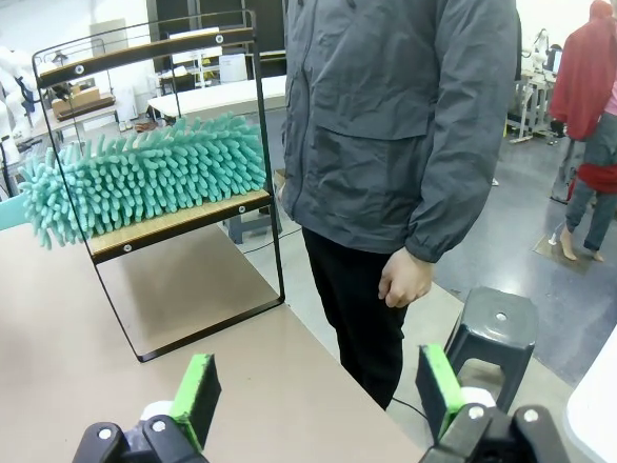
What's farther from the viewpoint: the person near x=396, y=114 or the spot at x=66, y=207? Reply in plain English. The person near x=396, y=114 is deeper.
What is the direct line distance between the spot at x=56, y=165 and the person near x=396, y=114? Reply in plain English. It's about 1.5 feet.
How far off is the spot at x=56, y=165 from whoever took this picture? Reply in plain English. It's 1.1 feet away.
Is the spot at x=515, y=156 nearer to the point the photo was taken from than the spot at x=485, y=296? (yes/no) No
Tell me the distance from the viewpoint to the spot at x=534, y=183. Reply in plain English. 9.3 feet from the camera.
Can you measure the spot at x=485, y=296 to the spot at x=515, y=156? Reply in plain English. Best guess: 9.6 feet.
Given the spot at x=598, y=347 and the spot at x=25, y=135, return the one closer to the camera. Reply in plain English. The nearer one is the spot at x=598, y=347.
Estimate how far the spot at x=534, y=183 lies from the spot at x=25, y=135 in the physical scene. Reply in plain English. Just about 13.2 feet.
